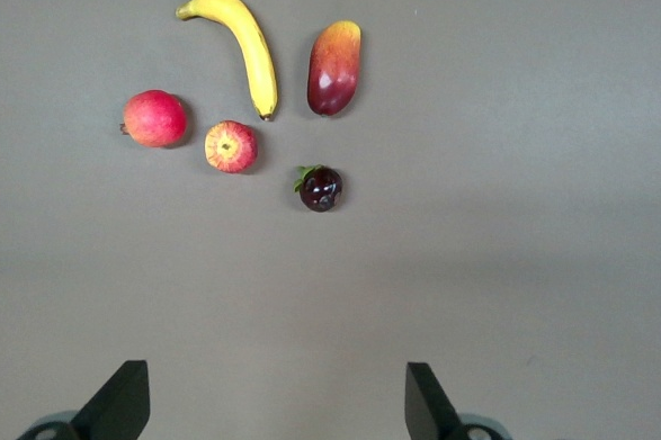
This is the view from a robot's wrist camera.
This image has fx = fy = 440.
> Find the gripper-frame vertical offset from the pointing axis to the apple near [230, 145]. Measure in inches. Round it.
up by 5 inches
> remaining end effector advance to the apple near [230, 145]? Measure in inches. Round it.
16 inches
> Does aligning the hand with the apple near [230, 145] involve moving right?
no
